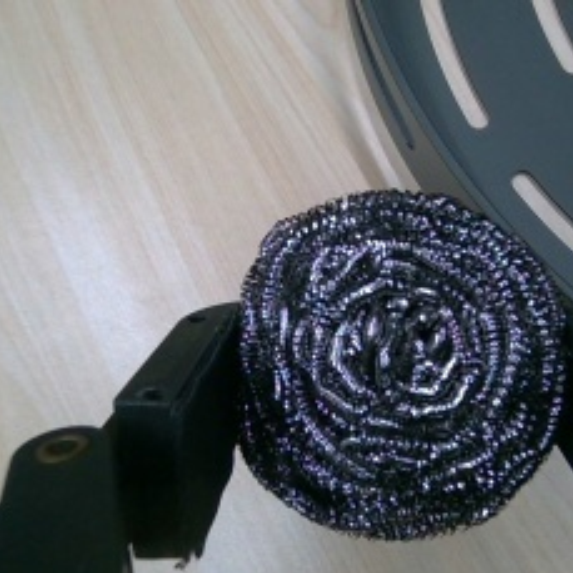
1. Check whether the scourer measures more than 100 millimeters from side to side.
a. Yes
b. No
b
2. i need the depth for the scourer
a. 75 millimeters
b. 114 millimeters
a
